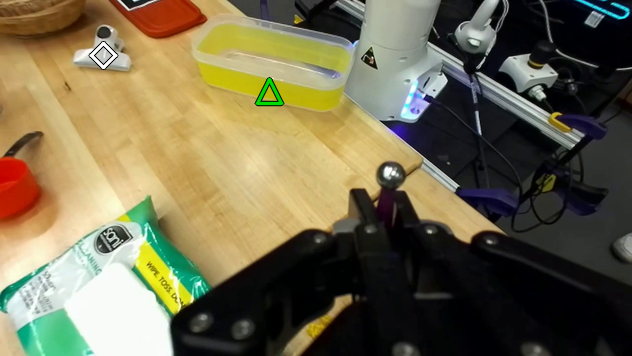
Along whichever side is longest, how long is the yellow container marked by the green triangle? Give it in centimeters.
23.2 cm
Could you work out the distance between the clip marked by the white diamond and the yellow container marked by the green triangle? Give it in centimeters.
27.5 cm
